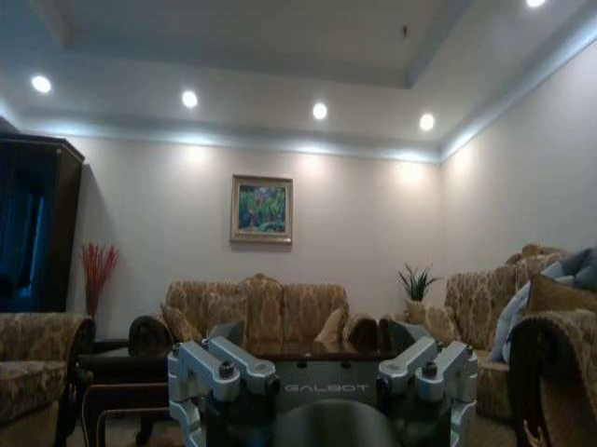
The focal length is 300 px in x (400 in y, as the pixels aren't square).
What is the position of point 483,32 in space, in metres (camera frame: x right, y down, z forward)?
(1.670, -1.354, 2.723)

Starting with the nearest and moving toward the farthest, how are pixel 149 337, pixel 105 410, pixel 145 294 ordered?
pixel 105 410, pixel 149 337, pixel 145 294

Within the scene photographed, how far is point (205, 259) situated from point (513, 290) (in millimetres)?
3107

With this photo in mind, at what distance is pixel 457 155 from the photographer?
4.025m

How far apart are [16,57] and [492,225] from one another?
5109 mm

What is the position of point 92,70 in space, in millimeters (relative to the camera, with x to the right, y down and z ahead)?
(-2172, -1243, 3103)

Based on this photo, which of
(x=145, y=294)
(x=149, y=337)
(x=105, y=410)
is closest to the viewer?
(x=105, y=410)

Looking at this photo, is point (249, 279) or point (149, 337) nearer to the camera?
point (149, 337)

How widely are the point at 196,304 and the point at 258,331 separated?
0.718 m

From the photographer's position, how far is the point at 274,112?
12.274 feet

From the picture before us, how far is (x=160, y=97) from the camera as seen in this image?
347.5cm

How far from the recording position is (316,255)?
3905 mm

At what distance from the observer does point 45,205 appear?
10.395 ft

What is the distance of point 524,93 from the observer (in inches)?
119.34

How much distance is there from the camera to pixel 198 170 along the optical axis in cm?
384.9

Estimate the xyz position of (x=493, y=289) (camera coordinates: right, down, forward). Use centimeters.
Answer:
(150.1, 35.1, 232.0)

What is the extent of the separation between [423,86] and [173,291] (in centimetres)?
326.0

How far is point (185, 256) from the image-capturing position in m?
3.645

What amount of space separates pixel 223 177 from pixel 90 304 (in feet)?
5.967

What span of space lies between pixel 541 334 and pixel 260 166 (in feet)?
10.731

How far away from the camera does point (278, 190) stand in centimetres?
395.8

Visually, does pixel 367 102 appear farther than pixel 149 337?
Yes
